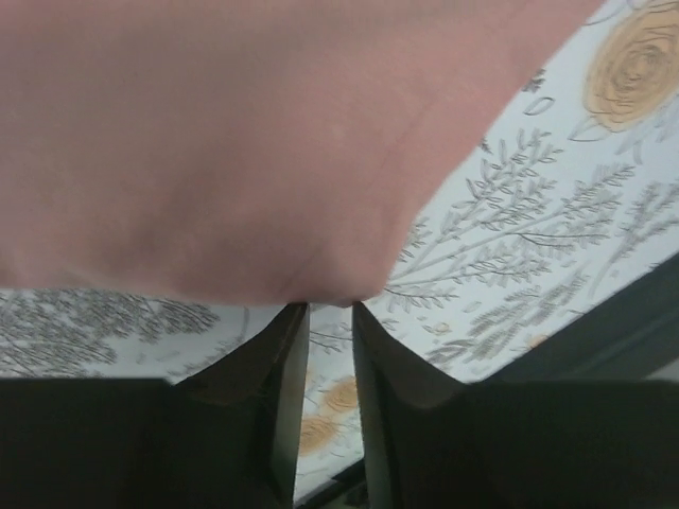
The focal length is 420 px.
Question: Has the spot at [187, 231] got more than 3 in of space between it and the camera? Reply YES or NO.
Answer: YES

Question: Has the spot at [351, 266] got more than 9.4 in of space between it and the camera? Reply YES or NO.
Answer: NO

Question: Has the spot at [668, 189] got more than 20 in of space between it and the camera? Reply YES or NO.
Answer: NO

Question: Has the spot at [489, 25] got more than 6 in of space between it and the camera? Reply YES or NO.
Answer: NO

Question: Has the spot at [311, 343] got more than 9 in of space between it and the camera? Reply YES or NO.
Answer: NO

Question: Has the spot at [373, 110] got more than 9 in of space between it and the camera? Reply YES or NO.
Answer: NO

